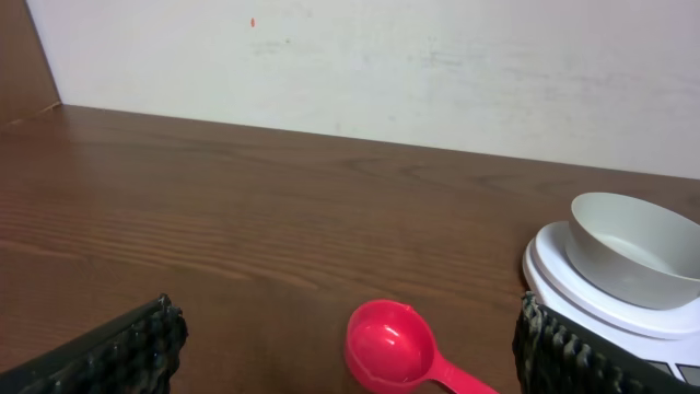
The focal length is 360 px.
Relative to the red plastic measuring scoop at [395, 359], the gripper is on the left.
In this image, the closer of the bowl at [632, 242] and the white scale at [657, 334] to the gripper's fingertips is the white scale.
the on-screen vertical direction for getting the bowl at [632, 242] to the red plastic measuring scoop at [395, 359] is down
